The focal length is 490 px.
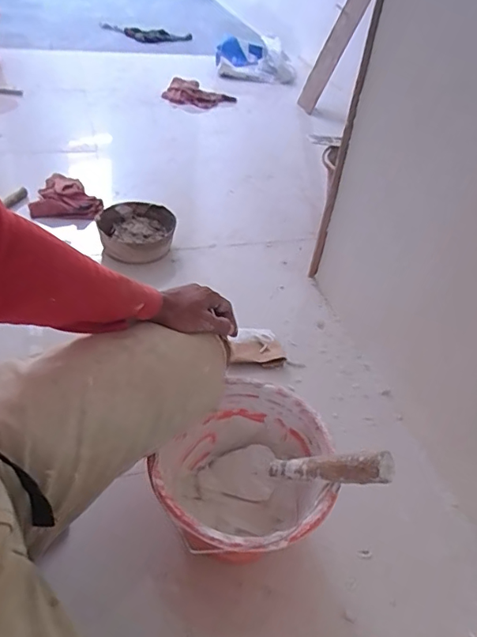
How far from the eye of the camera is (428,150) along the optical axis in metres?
1.17

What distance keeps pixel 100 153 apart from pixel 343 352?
1606 millimetres

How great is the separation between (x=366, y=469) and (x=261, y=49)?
2.50 m

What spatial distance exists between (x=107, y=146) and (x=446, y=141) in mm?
1516

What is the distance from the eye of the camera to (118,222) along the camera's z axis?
49.21 inches

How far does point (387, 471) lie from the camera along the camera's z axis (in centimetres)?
54.0

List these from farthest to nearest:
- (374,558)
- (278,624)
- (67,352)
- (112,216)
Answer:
1. (112,216)
2. (374,558)
3. (278,624)
4. (67,352)

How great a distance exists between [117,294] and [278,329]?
0.56 meters

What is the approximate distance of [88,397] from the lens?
1.803ft

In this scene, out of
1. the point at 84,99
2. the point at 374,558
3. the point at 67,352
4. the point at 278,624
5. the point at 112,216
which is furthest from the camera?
the point at 84,99

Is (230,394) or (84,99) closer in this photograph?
(230,394)

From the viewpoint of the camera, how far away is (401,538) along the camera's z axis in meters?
0.73

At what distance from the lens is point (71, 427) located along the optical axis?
0.53m

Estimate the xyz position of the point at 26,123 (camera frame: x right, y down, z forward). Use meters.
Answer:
(-0.957, -0.879, 2.203)

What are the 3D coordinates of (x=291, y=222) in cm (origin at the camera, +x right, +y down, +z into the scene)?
(17.2, -31.5, 160.2)

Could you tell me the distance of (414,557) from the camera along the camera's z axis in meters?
0.70

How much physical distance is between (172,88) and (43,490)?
6.801 ft

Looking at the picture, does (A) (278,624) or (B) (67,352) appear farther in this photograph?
(A) (278,624)

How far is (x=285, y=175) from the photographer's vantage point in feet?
5.67

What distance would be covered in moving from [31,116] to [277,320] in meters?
1.76

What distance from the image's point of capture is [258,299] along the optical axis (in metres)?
1.16

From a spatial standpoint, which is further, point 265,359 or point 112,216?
point 112,216

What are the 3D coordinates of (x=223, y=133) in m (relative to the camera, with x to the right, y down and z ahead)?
(-0.063, -0.760, 2.003)
